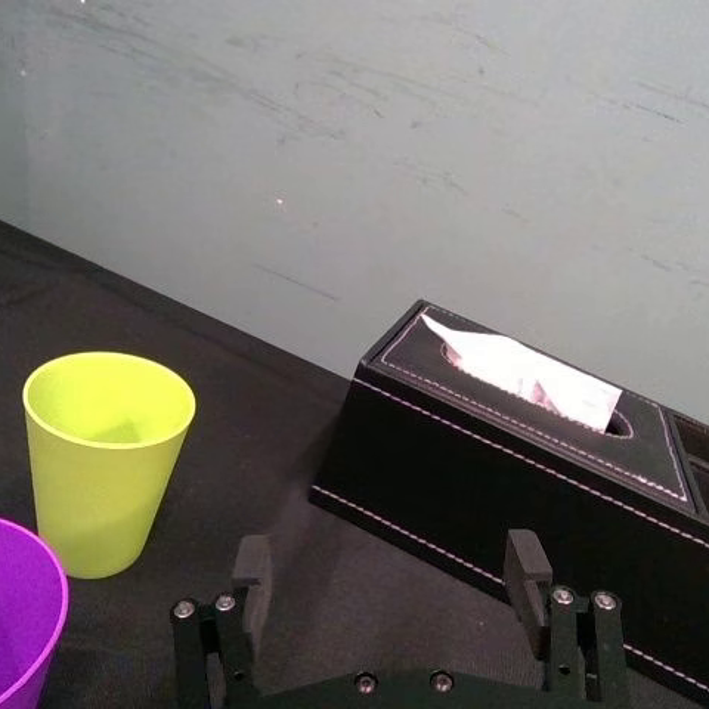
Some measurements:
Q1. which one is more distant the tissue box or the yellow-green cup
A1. The farther one is the tissue box.

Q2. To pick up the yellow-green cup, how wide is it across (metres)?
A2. Just about 0.057 meters.

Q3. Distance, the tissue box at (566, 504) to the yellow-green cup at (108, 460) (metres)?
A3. roughly 0.205 meters

